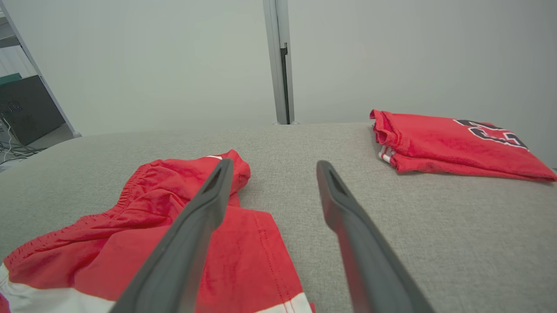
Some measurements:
### Find any garment. Give the pixel, then the depth in centimetres.
column 136, row 246, 19 cm

